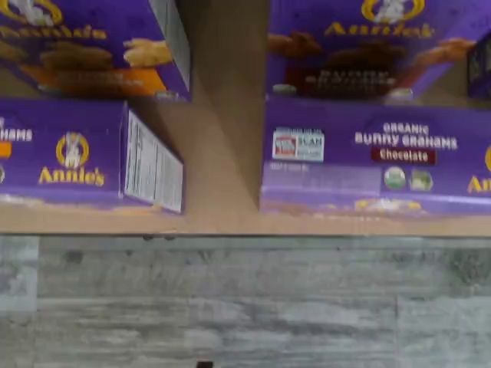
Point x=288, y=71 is 0.068 meters above the shelf.
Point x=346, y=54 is 0.107 meters above the shelf.
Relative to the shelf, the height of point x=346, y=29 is 0.143 meters.
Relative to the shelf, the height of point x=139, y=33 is 0.139 meters.
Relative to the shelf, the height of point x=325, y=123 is 0.203 meters.
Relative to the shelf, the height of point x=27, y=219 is 0.000 meters.
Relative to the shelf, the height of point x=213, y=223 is 0.000 meters.
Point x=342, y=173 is 0.203 meters above the shelf.
